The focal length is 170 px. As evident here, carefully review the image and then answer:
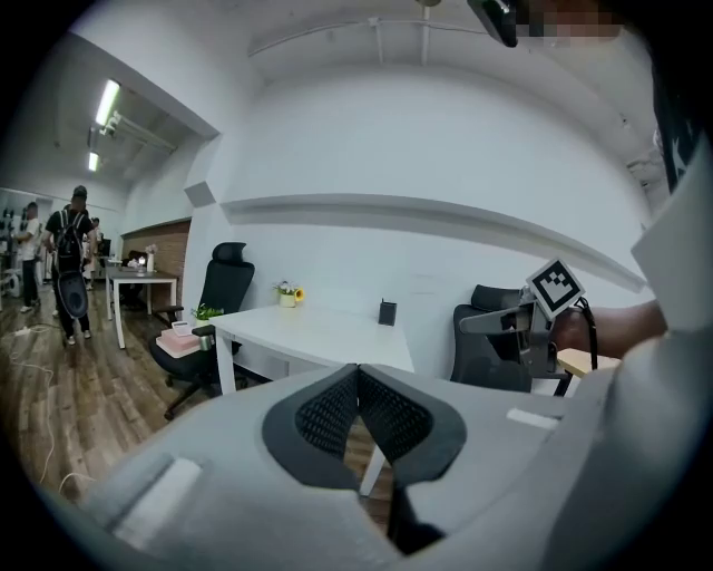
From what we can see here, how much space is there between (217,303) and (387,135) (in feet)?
5.331

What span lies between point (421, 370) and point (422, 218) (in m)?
0.992

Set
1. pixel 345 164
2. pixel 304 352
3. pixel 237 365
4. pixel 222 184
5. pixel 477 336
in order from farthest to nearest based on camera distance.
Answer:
pixel 237 365 → pixel 222 184 → pixel 345 164 → pixel 477 336 → pixel 304 352

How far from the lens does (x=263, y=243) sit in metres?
1.190

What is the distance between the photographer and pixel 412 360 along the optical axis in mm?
1005

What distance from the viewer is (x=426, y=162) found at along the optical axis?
82.4 centimetres

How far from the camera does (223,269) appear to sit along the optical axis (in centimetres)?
106.8

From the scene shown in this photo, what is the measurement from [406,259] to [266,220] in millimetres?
1086

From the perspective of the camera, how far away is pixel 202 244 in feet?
3.658

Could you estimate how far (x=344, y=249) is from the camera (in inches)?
42.43

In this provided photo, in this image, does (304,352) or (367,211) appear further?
(367,211)

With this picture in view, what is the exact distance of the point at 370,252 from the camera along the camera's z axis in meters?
1.049

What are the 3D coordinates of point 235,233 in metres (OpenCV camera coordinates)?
(-1.053, -0.438, 1.246)

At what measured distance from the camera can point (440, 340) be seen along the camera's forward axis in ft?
3.197

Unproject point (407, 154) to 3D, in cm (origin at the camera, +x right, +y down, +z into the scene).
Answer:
(30.3, -78.0, 84.2)

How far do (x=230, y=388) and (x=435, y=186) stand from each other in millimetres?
1513

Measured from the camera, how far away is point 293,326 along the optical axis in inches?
27.13

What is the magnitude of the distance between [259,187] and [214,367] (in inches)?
52.24

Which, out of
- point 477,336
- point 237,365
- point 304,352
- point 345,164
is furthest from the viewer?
point 237,365

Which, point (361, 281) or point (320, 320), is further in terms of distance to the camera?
point (361, 281)

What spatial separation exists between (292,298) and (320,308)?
0.203 meters

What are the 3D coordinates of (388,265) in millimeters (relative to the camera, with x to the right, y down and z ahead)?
(196, -112, 1030)

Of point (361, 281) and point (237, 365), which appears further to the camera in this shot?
point (237, 365)
